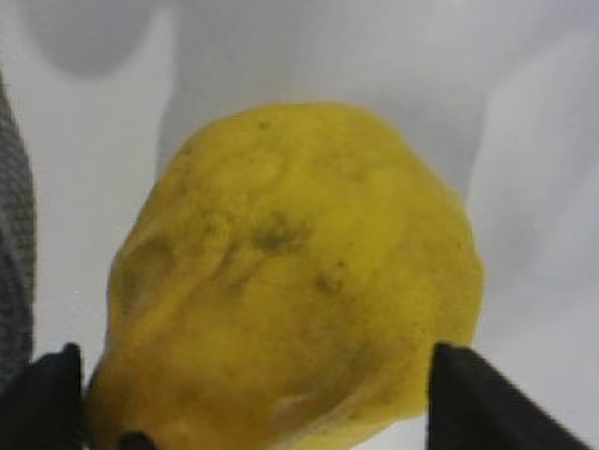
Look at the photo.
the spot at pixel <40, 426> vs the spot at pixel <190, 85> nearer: the spot at pixel <40, 426>
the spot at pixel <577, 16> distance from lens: 18.2cm
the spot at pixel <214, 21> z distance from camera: 18.3cm
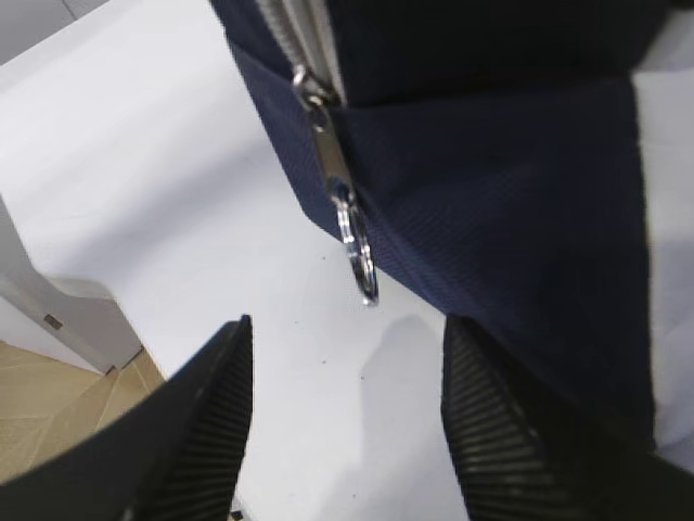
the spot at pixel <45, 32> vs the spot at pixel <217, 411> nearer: the spot at pixel <217, 411>
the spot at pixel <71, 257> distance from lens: 26.6cm
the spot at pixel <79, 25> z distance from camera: 55.7cm
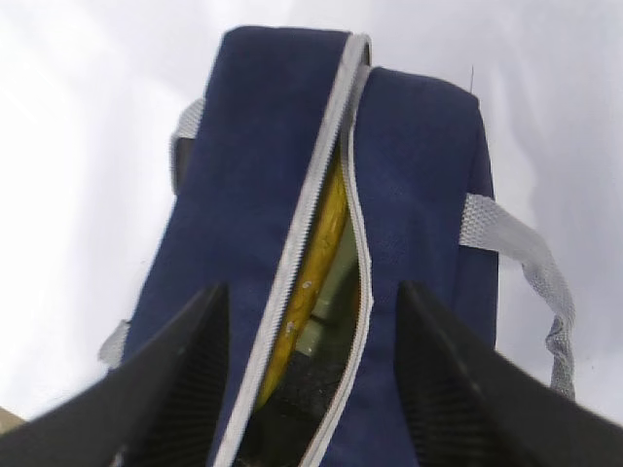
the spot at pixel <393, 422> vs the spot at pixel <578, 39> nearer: the spot at pixel <393, 422>
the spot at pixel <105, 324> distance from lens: 42.9cm
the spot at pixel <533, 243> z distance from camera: 21.6cm
